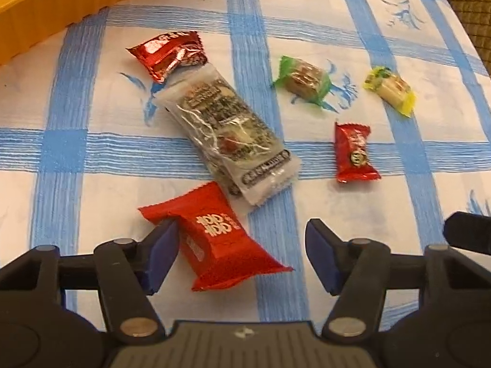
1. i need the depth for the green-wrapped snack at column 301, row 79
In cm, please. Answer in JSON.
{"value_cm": 23}
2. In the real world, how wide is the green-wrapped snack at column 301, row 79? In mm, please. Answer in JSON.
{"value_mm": 23}
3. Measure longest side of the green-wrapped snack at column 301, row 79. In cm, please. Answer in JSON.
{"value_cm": 4}
